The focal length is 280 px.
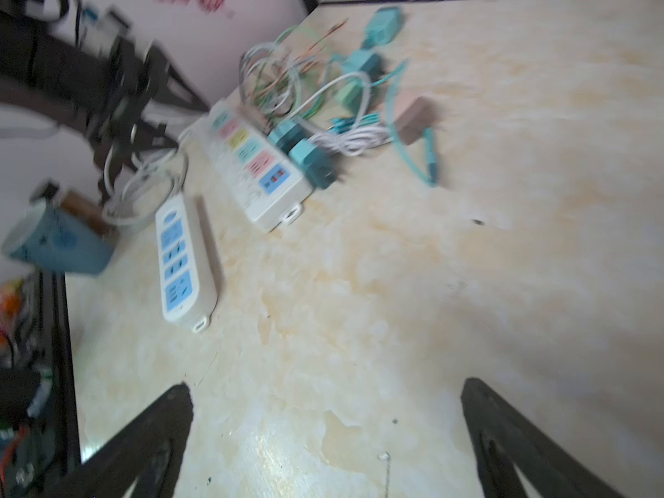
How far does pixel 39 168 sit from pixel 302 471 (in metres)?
0.632

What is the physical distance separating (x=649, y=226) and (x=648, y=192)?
0.027 metres

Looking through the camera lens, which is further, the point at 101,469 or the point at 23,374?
the point at 23,374

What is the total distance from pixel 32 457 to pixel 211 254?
26.6 centimetres

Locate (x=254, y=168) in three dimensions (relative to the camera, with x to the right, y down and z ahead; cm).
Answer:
(-10.0, -9.7, 35.1)

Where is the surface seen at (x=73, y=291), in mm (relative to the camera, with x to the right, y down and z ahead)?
(-416, 63, 442)

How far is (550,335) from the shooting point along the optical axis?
0.612 feet

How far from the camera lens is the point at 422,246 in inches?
9.76

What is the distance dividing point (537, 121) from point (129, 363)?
48.8 centimetres

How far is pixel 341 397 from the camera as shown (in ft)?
0.717

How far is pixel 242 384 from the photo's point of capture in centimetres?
25.5

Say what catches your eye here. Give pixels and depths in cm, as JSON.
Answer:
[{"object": "blue cup", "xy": [54, 245], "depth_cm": 37.0}]

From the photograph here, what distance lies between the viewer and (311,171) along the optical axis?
11.98 inches

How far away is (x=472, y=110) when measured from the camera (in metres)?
0.294

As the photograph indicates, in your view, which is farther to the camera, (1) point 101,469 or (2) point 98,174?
(2) point 98,174

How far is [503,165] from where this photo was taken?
0.829 feet

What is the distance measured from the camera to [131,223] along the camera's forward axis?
46.5 centimetres
